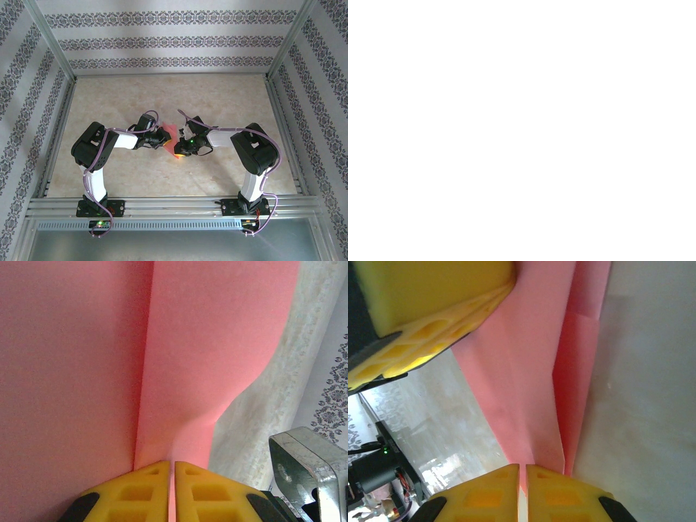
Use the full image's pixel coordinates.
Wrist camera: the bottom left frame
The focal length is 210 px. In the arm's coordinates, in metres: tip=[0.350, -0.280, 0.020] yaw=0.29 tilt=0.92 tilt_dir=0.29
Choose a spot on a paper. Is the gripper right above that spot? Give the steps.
Paper: at (212, 342)
Spot straight below the gripper: (162, 465)
Offset right in the image ~ 0.032 m
Offset up in the image ~ 0.050 m
Image right, in the arm's axes = (cos(yaw), sin(yaw)) = (cos(0.29), sin(0.29)) = (0.958, 0.286)
Image up, in the arm's axes = (-sin(yaw), cos(yaw)) = (-0.286, 0.958)
Move = offset right * image right + offset up * image up = 0.032 * (0.958, 0.286) + 0.050 * (-0.286, 0.958) = (0.016, 0.057) m
New position = tip + move = (0.350, -0.280) + (0.016, 0.057) = (0.366, -0.223) m
Distance to move = sqrt(0.016**2 + 0.057**2) = 0.059 m
Lined up (within 0.02 m)? 0.059 >= 0.02, so no
